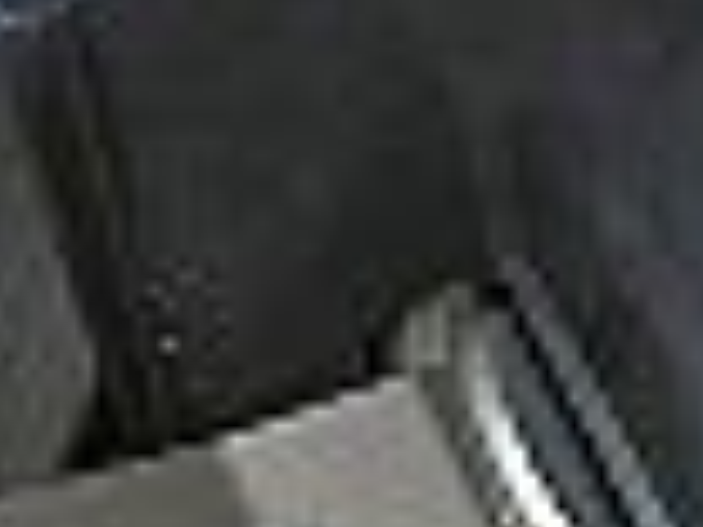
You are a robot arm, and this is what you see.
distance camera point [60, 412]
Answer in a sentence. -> Point [60, 412] lies at roughly 535mm from the camera.
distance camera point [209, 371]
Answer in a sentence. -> Point [209, 371] lies at roughly 528mm from the camera.
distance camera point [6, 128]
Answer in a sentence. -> Point [6, 128] lies at roughly 573mm from the camera.
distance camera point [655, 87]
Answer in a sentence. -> Point [655, 87] lies at roughly 412mm from the camera.
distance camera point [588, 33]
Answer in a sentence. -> Point [588, 33] lies at roughly 428mm from the camera.
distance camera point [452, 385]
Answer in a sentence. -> Point [452, 385] lies at roughly 351mm from the camera.
